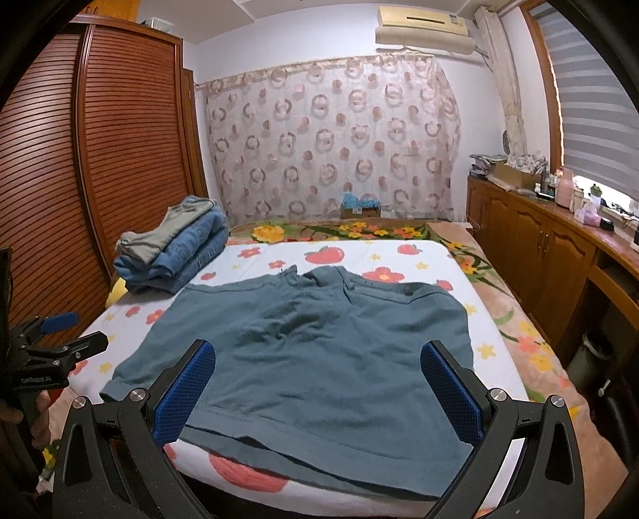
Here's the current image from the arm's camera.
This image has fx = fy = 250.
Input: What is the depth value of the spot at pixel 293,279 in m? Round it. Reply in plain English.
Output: In this image, the depth of the spot at pixel 293,279 is roughly 0.43 m.
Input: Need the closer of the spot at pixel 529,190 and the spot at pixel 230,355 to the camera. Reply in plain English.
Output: Of the two, the spot at pixel 529,190 and the spot at pixel 230,355, the one nearest the camera is the spot at pixel 230,355.
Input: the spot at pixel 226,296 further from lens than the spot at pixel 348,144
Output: No.
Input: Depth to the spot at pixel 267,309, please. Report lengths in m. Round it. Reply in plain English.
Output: Looking through the camera, the spot at pixel 267,309 is about 0.35 m away.
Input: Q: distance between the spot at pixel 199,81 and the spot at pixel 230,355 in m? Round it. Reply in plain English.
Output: A straight line from the spot at pixel 199,81 to the spot at pixel 230,355 would be 2.61 m long.
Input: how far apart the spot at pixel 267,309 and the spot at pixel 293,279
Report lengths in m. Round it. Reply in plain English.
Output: The direct distance between the spot at pixel 267,309 and the spot at pixel 293,279 works out to 0.09 m.
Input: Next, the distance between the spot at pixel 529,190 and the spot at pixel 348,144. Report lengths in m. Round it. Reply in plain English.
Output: A string stretched from the spot at pixel 529,190 to the spot at pixel 348,144 would measure 1.44 m.
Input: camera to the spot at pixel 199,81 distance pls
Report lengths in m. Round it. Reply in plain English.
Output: The z-distance from the camera to the spot at pixel 199,81 is 1.70 m.
